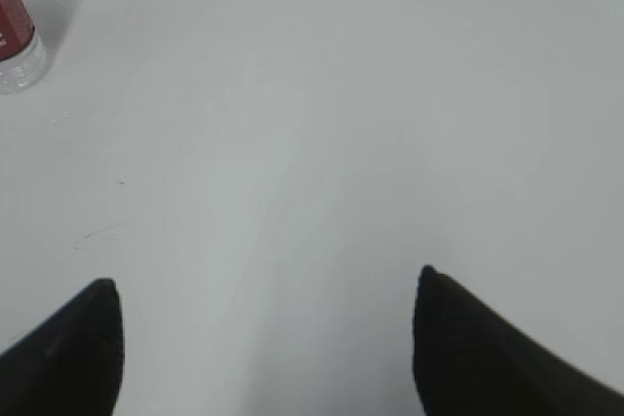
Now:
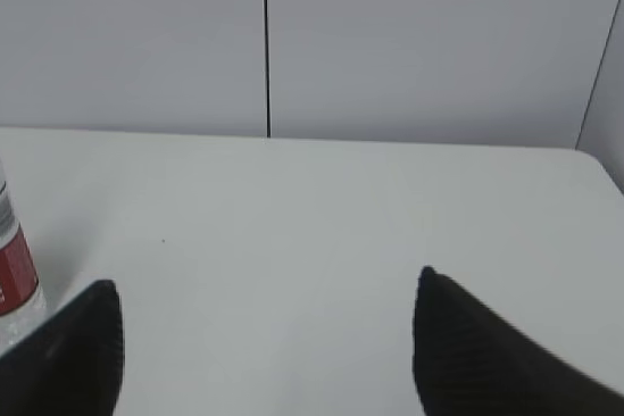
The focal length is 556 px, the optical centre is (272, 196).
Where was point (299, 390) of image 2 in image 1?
[287, 121]
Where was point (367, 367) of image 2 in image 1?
[348, 101]
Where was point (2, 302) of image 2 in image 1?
[4, 46]
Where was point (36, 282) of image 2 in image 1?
[33, 28]
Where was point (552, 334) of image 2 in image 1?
[522, 67]
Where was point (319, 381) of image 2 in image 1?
[305, 114]
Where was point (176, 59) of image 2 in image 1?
out of view
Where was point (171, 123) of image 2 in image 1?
out of view
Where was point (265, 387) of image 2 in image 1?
[256, 120]
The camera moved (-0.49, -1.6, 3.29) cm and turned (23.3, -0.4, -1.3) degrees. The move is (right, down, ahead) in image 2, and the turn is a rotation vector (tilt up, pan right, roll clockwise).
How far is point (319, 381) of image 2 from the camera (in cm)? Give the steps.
In image 1: (305, 114)
Lens distortion: small
With the camera's turn undone = (305, 114) rotated by (-23.3, 0.4, 1.3) degrees = (309, 345)
Disparity in y = 345 - 381 = -36 px
Pixels from centre = 345 - 196 = 149 px
Depth = (focal length * move down - pixels from centre * move ahead) / disparity = (556 * (-1.6) - 149 * 3.29) / (-36) = (-889.6 - 490.21) / (-36) = -1379.81 / (-36) = 38.3 cm
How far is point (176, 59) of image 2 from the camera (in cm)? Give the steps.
In image 1: out of view, so can't triangulate
Estimated depth ~ 66.8 cm
